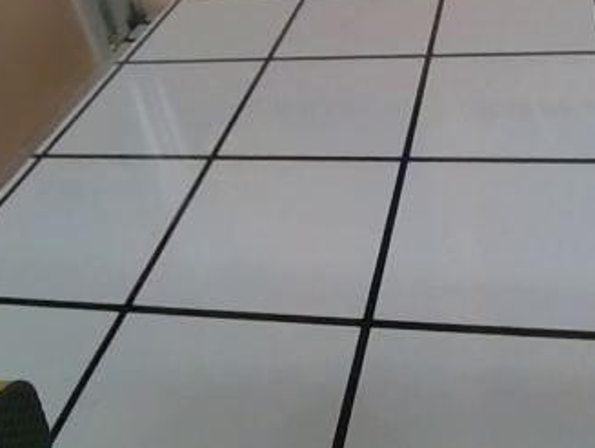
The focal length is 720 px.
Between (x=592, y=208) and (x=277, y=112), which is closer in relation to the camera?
(x=592, y=208)

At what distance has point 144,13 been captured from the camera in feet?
1.883

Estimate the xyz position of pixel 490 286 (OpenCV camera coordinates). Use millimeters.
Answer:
(73, 24, 271)

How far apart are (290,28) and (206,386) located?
27.9 cm

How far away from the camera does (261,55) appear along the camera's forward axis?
44.8cm

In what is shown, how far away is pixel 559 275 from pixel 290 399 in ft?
0.360

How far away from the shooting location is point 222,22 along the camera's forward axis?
0.494 metres

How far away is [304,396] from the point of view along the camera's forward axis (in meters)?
0.252

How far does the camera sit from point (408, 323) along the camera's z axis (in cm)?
26.6

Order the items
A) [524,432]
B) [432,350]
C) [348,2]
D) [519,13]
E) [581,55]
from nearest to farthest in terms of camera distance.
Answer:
[524,432], [432,350], [581,55], [519,13], [348,2]

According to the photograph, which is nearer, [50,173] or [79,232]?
[79,232]

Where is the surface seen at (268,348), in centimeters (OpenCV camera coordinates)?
(-1.0, 4.5, 27.1)

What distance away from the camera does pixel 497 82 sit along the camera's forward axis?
376mm

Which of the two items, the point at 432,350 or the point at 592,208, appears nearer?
the point at 432,350

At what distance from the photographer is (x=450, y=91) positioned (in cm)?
37.7

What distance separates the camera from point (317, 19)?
47.4 cm

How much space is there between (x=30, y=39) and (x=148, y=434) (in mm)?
334

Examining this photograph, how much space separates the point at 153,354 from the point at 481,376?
4.76 inches

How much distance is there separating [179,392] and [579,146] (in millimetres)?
205

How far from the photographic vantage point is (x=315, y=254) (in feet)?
0.998

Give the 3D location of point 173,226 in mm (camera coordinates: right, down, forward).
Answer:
(-56, 1, 338)

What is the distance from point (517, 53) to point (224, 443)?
27.0 cm

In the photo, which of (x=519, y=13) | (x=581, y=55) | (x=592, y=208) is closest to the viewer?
(x=592, y=208)
